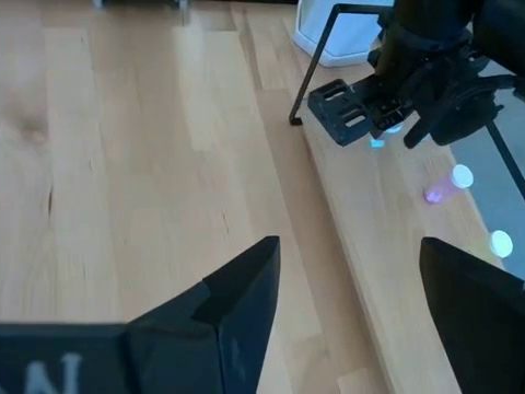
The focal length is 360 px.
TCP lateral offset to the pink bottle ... right by 14 centimetres
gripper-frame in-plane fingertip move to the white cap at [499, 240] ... right by 18 centimetres, down by 12 centimetres
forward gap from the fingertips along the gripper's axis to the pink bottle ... 27 centimetres
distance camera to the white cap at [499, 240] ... 37 centimetres
